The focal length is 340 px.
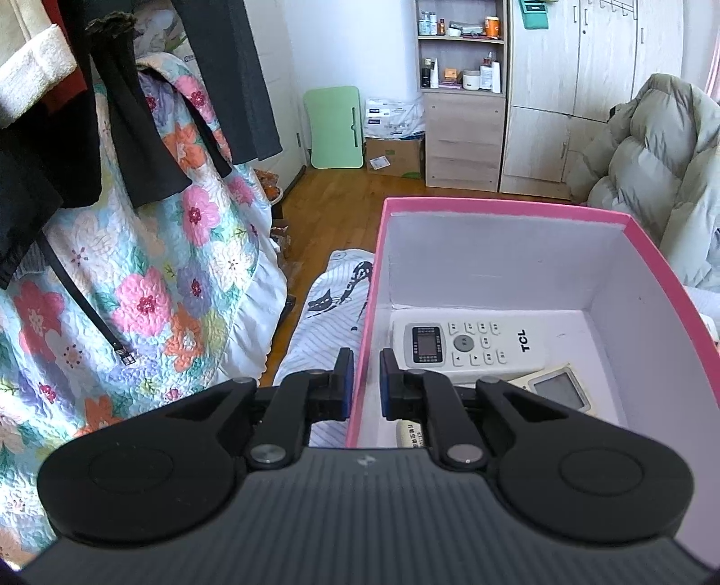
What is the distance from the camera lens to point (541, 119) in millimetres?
1494

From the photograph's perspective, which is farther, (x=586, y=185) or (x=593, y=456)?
(x=586, y=185)

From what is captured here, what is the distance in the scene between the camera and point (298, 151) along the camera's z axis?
7.197 ft

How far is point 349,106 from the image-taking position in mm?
2021

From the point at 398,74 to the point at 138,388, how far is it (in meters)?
2.06

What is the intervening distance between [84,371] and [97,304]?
0.510 feet

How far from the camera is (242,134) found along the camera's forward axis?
2.432ft

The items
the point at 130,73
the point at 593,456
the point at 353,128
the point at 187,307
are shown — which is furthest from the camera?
the point at 353,128

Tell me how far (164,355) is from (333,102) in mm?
1931

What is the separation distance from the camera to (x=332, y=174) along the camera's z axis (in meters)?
2.24

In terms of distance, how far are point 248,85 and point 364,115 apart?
134.7 centimetres

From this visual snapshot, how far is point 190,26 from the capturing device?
21.29 inches

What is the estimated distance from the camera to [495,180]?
72.43 inches

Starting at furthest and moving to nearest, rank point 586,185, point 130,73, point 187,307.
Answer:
point 586,185 > point 187,307 > point 130,73

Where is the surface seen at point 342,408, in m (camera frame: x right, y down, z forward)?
(-0.006, 0.038, 0.094)

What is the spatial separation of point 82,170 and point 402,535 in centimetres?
58.6

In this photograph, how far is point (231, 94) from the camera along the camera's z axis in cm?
67.8

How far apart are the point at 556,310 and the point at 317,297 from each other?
0.748 feet

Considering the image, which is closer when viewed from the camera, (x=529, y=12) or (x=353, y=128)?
(x=529, y=12)

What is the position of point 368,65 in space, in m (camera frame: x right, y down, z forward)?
(0.042, -1.332, 1.806)

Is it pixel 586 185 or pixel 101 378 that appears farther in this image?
pixel 586 185

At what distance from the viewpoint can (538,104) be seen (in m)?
1.44

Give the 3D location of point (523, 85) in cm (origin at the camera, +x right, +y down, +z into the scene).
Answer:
(84.3, -101.4, 140.3)
